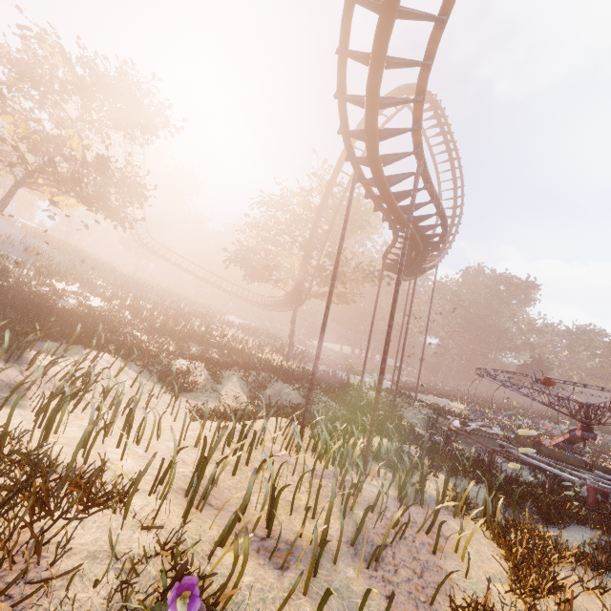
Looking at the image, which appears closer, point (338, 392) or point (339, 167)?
point (338, 392)

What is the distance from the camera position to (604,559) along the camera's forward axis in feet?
21.9

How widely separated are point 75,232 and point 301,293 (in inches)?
2185

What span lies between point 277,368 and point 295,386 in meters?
4.67

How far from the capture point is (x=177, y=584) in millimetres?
2787

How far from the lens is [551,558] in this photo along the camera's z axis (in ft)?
20.0

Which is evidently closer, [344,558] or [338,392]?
[344,558]

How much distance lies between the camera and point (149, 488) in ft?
15.9

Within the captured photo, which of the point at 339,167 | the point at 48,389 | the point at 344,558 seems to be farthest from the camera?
the point at 339,167

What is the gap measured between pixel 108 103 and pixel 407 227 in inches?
826

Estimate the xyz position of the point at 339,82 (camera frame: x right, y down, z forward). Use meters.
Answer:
(0.91, -6.01, 8.24)

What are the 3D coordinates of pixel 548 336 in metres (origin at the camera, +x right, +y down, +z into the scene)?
(52.09, 6.65, 65.50)

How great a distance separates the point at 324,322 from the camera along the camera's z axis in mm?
9805

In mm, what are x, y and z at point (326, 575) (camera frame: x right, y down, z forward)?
(308, 3862, 4375)

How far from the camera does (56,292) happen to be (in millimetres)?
19422

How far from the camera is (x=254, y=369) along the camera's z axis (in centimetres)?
1741

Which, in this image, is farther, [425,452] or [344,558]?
[425,452]

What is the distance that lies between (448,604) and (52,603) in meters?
5.46

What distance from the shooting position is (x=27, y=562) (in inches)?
107

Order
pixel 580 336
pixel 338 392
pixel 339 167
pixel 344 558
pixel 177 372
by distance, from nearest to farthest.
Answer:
pixel 344 558, pixel 177 372, pixel 338 392, pixel 339 167, pixel 580 336

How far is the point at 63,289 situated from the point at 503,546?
2543 centimetres

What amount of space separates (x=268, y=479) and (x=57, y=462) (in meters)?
3.65

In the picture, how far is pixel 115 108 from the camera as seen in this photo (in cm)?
1944
